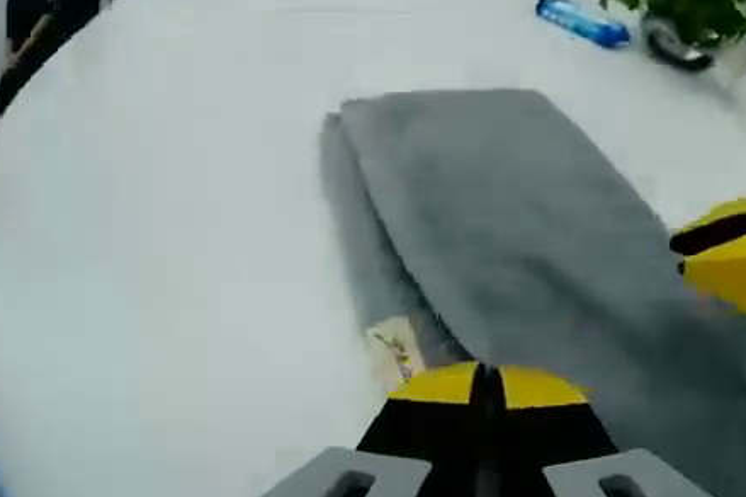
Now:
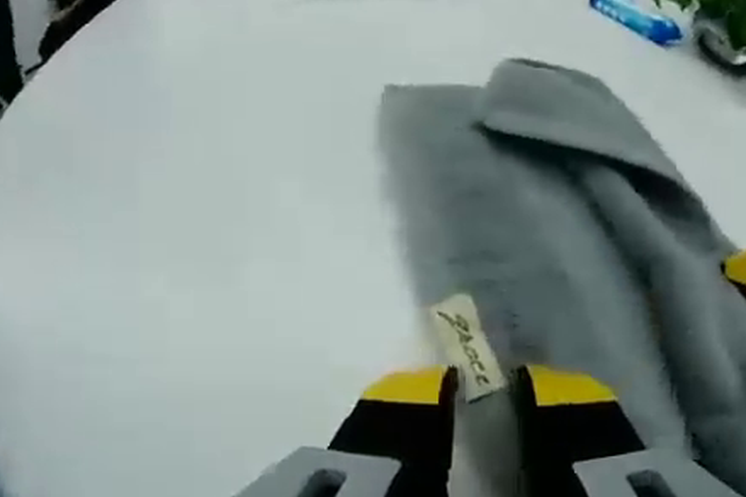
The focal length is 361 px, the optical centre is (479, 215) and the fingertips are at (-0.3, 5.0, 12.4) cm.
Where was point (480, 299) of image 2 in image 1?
[418, 319]
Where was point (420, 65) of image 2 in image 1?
[369, 80]
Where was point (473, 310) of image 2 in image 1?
[408, 331]
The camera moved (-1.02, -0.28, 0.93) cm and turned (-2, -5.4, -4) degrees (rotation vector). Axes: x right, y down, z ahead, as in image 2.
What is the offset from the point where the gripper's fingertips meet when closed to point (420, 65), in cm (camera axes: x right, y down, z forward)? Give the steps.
Match in image 1: (369, 80)
Lens distortion: small
Corrected for the turn = (369, 80) rotated by (2, 5.4, 4) degrees = (414, 63)
Disparity in x = 414 - 420 = -6 px, too small to triangulate
Depth by eye ≈ 26.0 cm
Right of the camera ≈ -4.5 cm
Down from the camera ≈ -11.6 cm
From the fingertips = (right, down, depth) - fingertips = (-4.5, -11.6, 26.0) - (-0.3, 5.0, 12.4) = (-4.2, -16.6, 13.6) cm
Is that point where the fingertips would close? no
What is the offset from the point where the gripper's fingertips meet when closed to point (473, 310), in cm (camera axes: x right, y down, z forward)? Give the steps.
Match in image 1: (408, 331)
Lens distortion: too large to triangulate
Depth by eye ≈ 13.2 cm
Right of the camera = (x - centre x) * depth / focal length = (473 - 479) * 13.2 / 361 = -0.2 cm
Down from the camera = (y - centre y) * depth / focal length = (310 - 215) * 13.2 / 361 = 3.5 cm
From the fingertips = (right, down, depth) - fingertips = (-0.2, 3.5, 13.2) - (-0.3, 5.0, 12.4) = (0.1, -1.5, 0.8) cm
Is that point where the fingertips would close? maybe
